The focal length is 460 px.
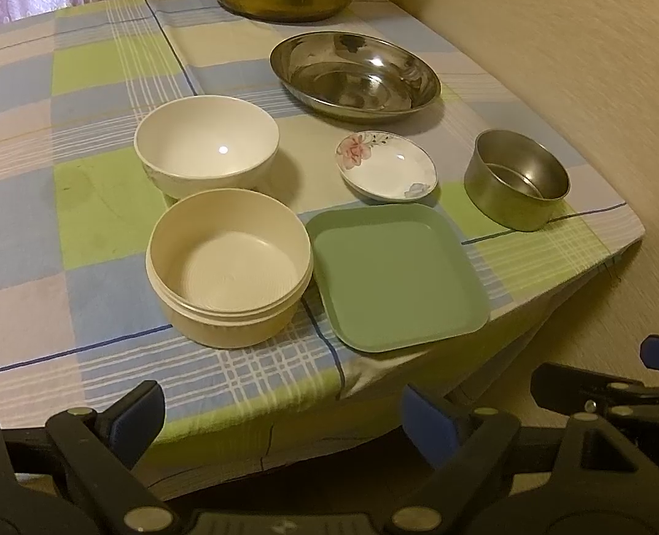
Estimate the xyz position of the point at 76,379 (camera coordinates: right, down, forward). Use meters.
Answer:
(-0.177, 0.079, 0.280)

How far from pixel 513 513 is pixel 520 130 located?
2.017 feet

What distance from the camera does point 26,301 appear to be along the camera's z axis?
1.006 feet

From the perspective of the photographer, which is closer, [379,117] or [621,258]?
[379,117]

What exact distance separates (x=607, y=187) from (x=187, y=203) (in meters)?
0.536

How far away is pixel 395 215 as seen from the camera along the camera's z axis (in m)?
0.417

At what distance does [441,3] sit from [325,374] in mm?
718

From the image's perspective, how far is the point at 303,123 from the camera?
0.500 meters

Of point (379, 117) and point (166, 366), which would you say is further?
point (379, 117)

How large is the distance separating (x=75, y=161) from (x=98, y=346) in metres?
0.223

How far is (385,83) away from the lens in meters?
0.576

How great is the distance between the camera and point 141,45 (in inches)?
22.75

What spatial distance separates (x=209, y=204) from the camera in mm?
348

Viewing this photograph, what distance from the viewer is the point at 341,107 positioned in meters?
0.478

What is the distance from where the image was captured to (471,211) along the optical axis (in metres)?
0.454

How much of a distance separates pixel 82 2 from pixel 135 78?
1222mm

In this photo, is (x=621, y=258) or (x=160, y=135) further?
(x=621, y=258)

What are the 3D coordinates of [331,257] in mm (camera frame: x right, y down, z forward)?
(2, -8, 382)

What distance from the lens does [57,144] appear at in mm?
422

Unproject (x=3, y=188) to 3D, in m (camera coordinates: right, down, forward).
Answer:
(-0.327, -0.083, 0.373)

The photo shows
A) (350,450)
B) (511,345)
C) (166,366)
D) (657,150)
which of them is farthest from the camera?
(350,450)

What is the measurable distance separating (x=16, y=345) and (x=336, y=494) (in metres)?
0.759

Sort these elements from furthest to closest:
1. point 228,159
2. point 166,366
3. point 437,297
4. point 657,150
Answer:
1. point 657,150
2. point 228,159
3. point 437,297
4. point 166,366
